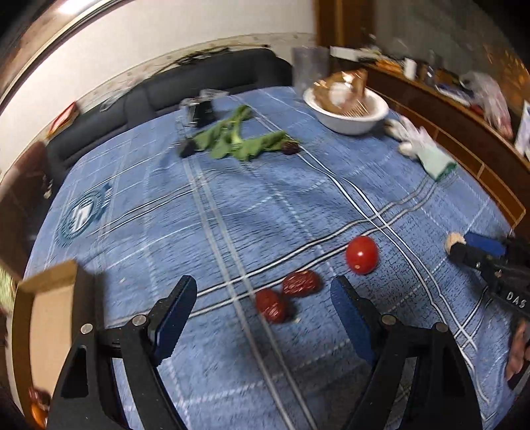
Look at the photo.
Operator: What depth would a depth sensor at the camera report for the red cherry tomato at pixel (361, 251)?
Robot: approx. 147 mm
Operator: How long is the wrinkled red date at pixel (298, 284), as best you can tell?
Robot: approx. 29 mm
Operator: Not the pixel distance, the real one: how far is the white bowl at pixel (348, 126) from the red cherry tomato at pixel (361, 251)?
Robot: approx. 226 mm
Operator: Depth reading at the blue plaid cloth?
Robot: approx. 227 mm
